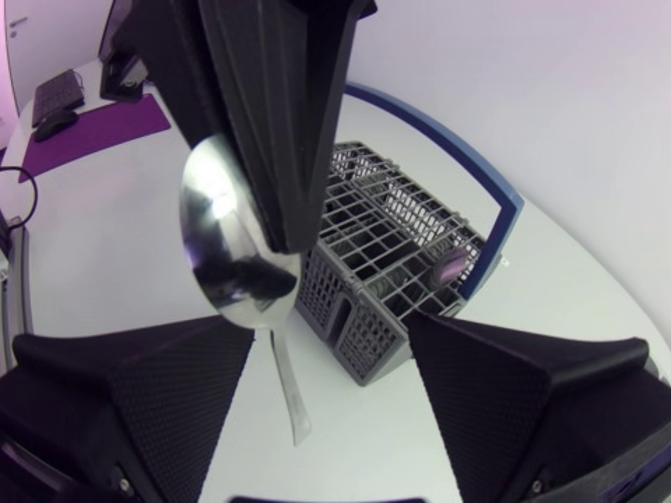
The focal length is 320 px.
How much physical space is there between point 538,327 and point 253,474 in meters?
0.398

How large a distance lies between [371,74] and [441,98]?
24.3 cm

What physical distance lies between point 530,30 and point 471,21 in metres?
0.145

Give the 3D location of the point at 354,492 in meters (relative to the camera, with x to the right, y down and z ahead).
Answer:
(0.016, 0.209, 0.217)

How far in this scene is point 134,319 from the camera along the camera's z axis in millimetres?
283

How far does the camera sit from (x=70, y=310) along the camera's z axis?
0.263 metres

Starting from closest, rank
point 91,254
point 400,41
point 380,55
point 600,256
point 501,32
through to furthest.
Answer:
point 91,254 → point 501,32 → point 600,256 → point 400,41 → point 380,55

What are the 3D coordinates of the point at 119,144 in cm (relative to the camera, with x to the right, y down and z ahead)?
(-41.5, -19.9, 48.2)

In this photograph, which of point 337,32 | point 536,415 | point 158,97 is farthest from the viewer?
point 158,97

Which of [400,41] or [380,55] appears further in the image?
[380,55]

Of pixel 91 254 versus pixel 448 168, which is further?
pixel 448 168

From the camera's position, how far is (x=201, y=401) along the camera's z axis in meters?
0.071

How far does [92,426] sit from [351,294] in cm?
20.8

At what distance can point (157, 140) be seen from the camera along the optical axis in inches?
19.94

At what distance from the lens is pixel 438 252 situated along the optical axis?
26.2cm

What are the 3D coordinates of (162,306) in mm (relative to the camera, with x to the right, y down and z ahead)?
(-184, 61, 302)

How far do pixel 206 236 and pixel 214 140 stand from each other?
0.062ft

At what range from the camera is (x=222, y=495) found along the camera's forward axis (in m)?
0.194

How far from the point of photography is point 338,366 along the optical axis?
0.993 feet

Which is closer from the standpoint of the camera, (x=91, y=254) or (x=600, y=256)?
(x=91, y=254)

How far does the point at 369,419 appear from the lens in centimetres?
26.8

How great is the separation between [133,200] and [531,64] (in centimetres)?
78.0

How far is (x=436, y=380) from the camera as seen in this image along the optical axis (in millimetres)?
90
